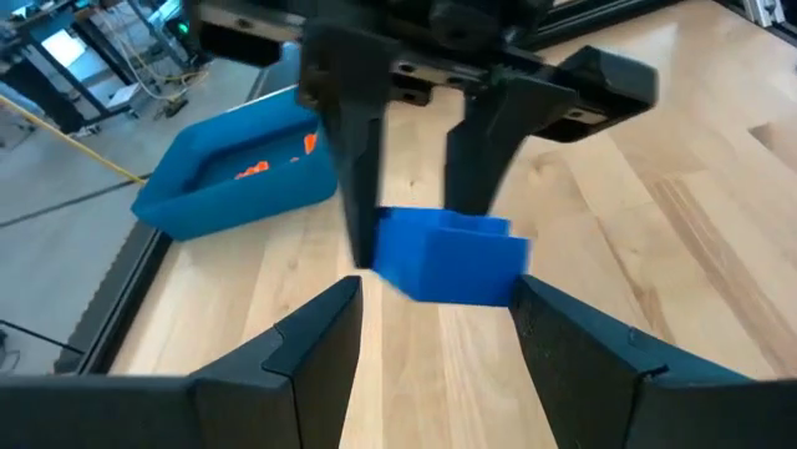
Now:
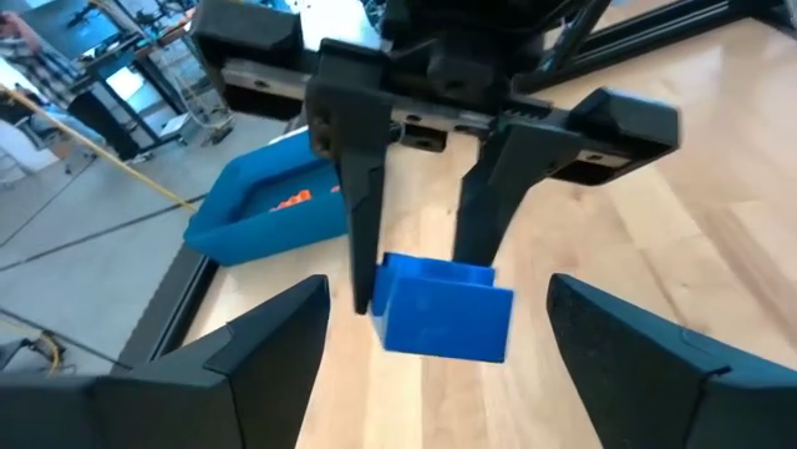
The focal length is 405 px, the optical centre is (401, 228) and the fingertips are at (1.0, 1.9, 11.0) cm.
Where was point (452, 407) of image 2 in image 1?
[413, 374]
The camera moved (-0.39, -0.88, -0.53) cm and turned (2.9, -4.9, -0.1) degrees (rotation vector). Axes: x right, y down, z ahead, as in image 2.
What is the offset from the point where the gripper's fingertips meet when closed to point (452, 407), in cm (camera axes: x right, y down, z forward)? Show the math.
Same point in image 1: (413, 374)
Lens distortion: small
Corrected for the turn = (413, 374) rotated by (-2.9, 4.9, 0.1) degrees = (448, 399)
Parallax in y = 399 - 407 = -8 px, too small to triangulate
Estimated depth: about 29.1 cm
Right of the camera = (x - centre x) * depth / focal length = (452 - 401) * 29.1 / 405 = 3.7 cm
Down from the camera = (y - centre y) * depth / focal length = (407 - 228) * 29.1 / 405 = 12.9 cm
Offset = (right, down, depth) - fingertips = (3.7, 12.9, 29.1) - (1.0, 1.9, 11.0) = (2.7, 11.0, 18.1) cm
Is that point where the fingertips would close? no
